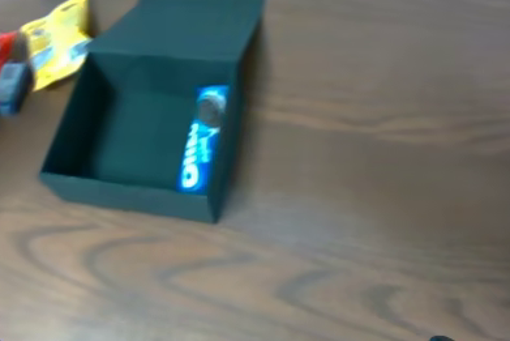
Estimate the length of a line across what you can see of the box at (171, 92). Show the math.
Actual size ~ 21.1 cm
Edges: (80, 75), (243, 106)
Size in pixels = sqrt((243 - 80)**2 + (106 - 75)**2) = 166 px
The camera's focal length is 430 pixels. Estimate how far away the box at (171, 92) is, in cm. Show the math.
Distance from the camera = focal length * actual size / size in pixels = 430 * 21.1 / 166 = 54.7 cm
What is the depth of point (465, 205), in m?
0.47
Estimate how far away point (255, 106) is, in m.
0.56
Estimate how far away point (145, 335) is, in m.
0.47
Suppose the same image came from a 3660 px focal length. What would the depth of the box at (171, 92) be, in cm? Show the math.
Distance from the camera = focal length * actual size / size in pixels = 3660 * 21.1 / 166 = 465.2 cm
